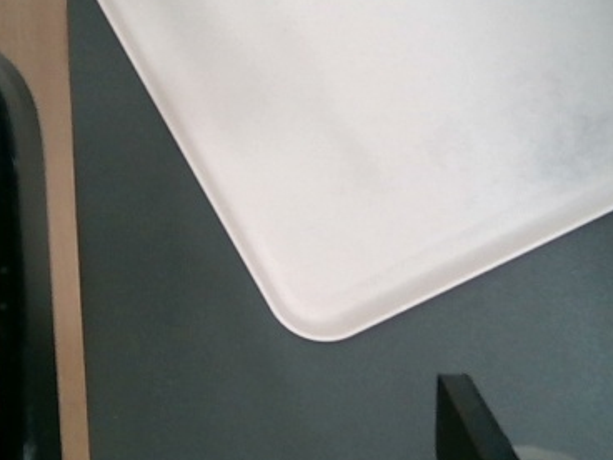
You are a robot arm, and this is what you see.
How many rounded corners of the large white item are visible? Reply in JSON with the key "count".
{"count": 1}
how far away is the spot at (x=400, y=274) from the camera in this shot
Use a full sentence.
The picture puts the spot at (x=400, y=274) at a depth of 38.6 centimetres.
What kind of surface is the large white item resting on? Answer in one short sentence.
It is resting on a flat, dark grey surface.
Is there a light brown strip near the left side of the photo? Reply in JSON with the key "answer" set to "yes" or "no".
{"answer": "yes"}
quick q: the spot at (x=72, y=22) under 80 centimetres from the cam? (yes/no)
yes
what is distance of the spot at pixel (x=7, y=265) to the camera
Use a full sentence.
The spot at pixel (x=7, y=265) lies at roughly 10.6 centimetres from the camera.
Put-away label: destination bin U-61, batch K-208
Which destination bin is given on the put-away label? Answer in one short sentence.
The destination bin is U-61.
